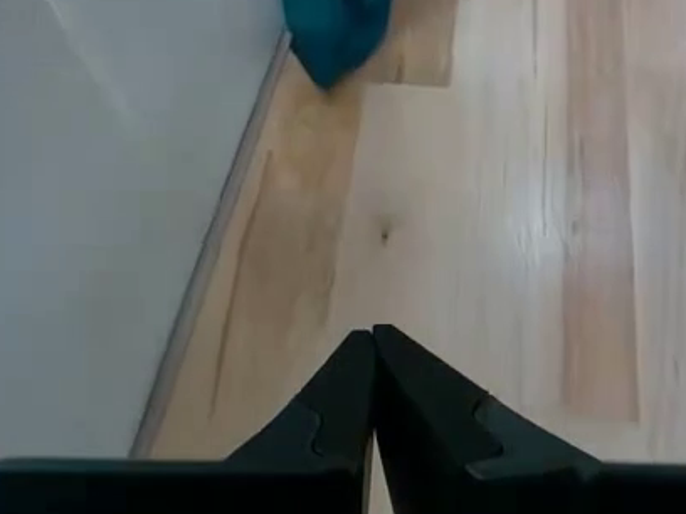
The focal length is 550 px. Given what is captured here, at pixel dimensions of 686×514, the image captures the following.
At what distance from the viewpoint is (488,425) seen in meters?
0.065

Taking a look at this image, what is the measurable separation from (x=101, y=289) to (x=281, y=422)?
0.458ft

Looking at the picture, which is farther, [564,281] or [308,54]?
[308,54]

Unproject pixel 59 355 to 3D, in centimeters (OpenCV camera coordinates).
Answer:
(-8.8, 3.1, 16.7)

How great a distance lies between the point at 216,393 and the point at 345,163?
0.422 feet

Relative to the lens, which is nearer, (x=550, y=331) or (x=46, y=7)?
(x=46, y=7)

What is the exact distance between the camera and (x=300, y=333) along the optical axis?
0.814 ft

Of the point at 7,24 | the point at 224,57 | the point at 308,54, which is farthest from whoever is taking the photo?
the point at 308,54

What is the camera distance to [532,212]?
257 millimetres

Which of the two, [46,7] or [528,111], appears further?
[528,111]

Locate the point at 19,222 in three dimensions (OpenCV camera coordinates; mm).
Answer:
(-84, -9, 138)

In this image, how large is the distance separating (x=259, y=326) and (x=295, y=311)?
18 millimetres

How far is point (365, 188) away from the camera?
0.891 feet

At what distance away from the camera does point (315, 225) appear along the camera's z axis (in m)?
0.267

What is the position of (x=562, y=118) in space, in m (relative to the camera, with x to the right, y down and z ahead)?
(0.110, -0.069, 0.273)

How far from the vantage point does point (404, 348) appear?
9.3cm

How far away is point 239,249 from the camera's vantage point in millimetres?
267

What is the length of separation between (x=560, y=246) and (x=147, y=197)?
179 millimetres

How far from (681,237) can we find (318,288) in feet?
0.540

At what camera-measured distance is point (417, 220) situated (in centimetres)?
26.2

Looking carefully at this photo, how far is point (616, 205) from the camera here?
25.3 cm

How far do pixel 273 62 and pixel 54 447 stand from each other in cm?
22.2

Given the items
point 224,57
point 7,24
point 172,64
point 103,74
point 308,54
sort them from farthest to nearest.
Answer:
point 308,54
point 224,57
point 172,64
point 103,74
point 7,24
